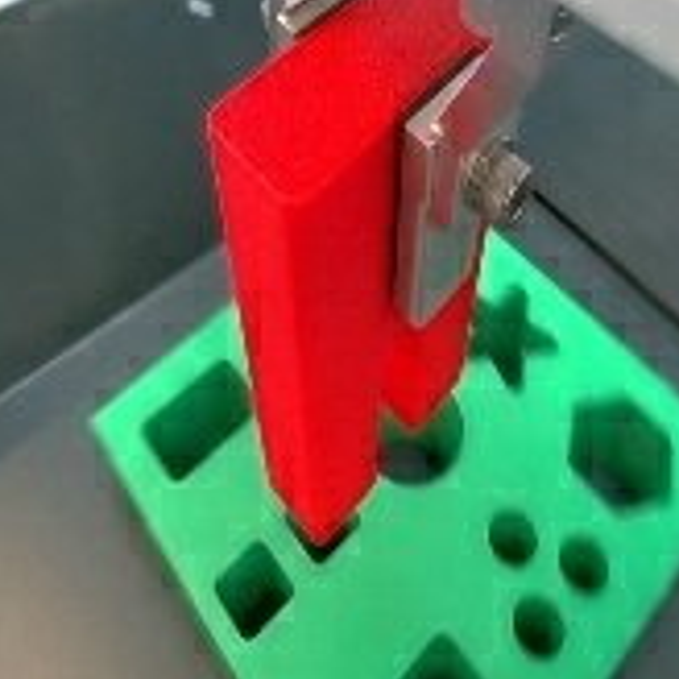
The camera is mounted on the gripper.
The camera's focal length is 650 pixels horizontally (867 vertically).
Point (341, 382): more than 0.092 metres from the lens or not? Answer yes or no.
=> yes
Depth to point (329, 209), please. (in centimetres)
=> 11.9
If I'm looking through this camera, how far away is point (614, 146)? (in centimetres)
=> 42.9
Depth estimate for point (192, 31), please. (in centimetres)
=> 39.4
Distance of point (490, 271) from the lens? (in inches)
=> 14.4
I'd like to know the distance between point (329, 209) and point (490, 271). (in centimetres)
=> 26.2
